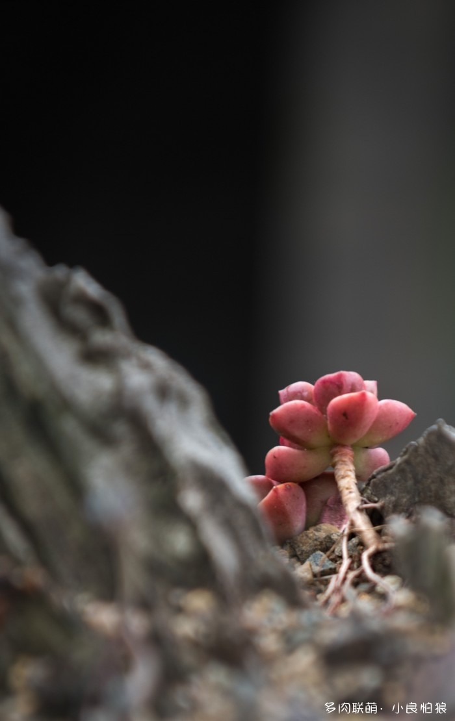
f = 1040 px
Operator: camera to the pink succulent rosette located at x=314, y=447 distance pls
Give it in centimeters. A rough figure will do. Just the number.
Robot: 22
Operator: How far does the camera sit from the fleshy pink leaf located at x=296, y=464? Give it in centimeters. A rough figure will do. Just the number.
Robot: 22
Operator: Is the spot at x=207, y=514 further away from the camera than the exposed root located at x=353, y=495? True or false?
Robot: false
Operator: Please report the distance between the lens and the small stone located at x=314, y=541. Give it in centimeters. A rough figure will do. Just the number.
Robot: 22
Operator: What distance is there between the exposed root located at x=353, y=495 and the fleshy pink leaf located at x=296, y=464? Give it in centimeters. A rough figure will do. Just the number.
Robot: 2
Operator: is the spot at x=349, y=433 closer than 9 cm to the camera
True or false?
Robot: false
